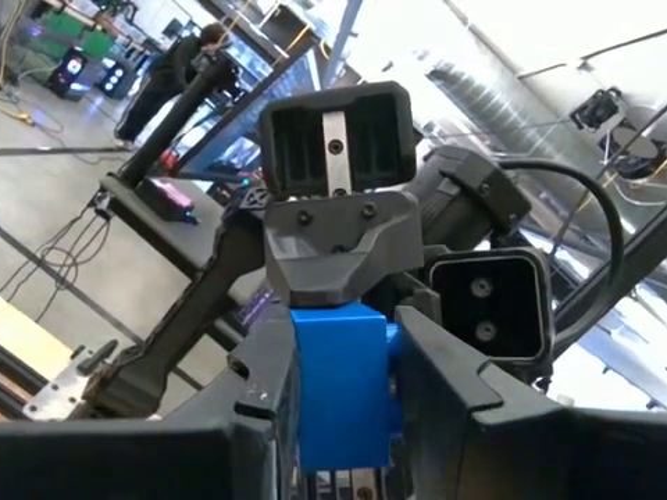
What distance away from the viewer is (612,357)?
455.6 centimetres

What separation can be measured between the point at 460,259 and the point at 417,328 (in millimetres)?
121

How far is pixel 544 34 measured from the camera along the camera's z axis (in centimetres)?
352.6

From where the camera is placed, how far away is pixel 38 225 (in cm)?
243.2

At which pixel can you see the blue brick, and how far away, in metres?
(335, 374), 0.089 metres

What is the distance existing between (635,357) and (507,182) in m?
5.13

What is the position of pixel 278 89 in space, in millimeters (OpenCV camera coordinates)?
(-127, -366, 1024)

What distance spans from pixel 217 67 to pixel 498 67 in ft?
11.83

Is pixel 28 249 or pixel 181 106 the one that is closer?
pixel 181 106

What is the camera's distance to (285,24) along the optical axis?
4.13m

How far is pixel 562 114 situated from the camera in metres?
3.98

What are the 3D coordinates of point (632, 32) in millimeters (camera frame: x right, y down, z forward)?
(1842, -1345, 2945)

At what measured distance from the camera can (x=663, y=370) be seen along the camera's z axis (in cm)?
435.4

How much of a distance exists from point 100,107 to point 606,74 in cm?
459.6

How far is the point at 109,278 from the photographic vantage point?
2.58 m

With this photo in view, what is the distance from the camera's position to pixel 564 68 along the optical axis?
3621 millimetres

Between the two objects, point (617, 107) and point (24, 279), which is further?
point (617, 107)

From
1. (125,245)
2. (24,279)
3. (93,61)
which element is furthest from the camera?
(93,61)
